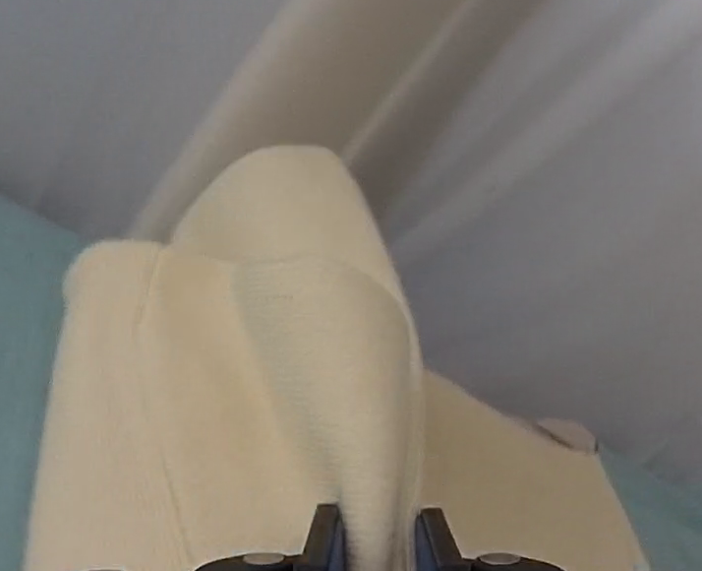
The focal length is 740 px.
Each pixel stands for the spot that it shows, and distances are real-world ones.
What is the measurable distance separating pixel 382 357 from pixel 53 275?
0.600ft

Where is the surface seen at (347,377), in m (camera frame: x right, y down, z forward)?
(-0.001, 0.021, 0.168)

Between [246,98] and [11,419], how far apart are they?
163mm

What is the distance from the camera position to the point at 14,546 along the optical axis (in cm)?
20.3

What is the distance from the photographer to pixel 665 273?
1.558 ft

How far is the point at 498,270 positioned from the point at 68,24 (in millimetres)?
291

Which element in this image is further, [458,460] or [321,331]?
[458,460]

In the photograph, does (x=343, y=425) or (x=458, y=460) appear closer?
(x=343, y=425)

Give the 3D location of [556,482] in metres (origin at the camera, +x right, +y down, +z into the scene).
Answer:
(0.109, 0.104, 0.373)

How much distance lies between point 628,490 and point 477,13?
1.017 ft

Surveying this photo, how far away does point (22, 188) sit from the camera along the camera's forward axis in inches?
13.69

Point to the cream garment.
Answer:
(274, 408)

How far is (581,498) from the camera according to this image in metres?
0.376

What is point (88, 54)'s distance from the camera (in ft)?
1.017

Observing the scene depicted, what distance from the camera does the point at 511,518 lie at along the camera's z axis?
13.23 inches

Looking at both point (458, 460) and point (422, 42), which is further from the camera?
point (458, 460)

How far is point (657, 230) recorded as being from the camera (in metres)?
0.449

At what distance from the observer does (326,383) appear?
0.167 m
